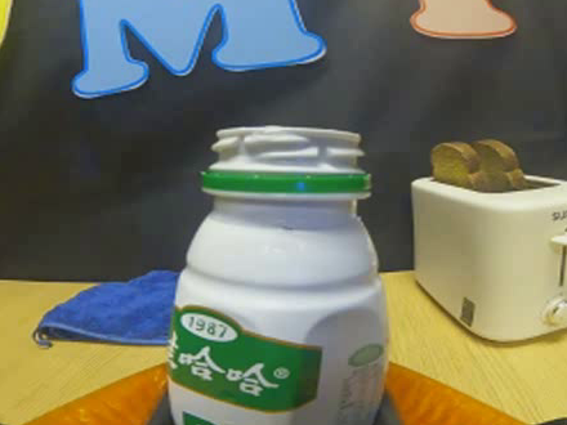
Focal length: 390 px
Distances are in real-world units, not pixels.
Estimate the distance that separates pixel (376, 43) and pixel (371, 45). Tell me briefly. Between pixel (376, 43) and pixel (371, 45), the distance is 0.009 m.
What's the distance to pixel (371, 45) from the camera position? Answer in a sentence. Relative to the camera, pixel (371, 45) sits at a depth of 0.454 m.
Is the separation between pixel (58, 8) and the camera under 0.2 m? nope
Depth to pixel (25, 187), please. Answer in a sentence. Relative to the camera, pixel (25, 187) sits at a depth of 0.523 m.
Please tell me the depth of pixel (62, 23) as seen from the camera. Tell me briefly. Along the camera's viewing axis, pixel (62, 23) is 0.444 m out.
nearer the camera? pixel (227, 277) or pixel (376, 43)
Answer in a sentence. Of pixel (227, 277) and pixel (376, 43), nearest the camera position is pixel (227, 277).
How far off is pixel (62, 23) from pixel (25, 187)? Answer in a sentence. Measured point to point, pixel (25, 187) and pixel (62, 23) are 0.305 m apart.
